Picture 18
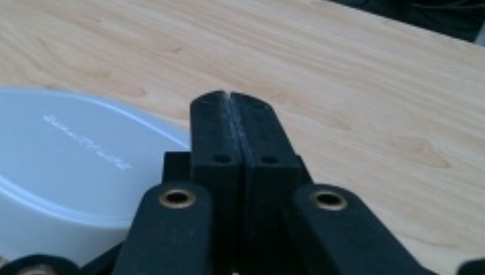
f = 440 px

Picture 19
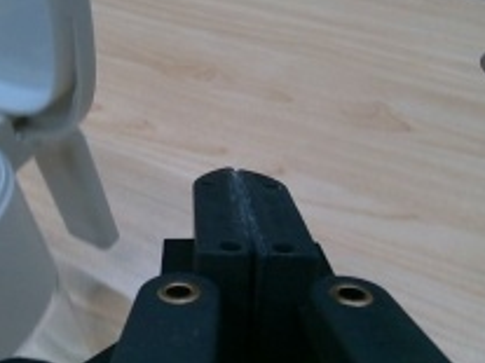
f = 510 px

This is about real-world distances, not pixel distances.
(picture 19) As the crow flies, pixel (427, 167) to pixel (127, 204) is 6 in.
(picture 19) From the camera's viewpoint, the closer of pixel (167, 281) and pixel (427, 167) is pixel (167, 281).
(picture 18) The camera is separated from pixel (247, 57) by 15 in.
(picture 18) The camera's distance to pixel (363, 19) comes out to 18 in.
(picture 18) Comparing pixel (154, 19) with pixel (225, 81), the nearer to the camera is pixel (225, 81).
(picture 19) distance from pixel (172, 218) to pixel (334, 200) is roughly 3 in
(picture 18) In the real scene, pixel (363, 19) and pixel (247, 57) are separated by 5 in, point to point.
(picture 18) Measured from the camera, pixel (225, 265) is 3 in away.
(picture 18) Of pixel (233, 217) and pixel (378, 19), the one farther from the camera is pixel (378, 19).
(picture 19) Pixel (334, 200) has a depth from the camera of 10 in.
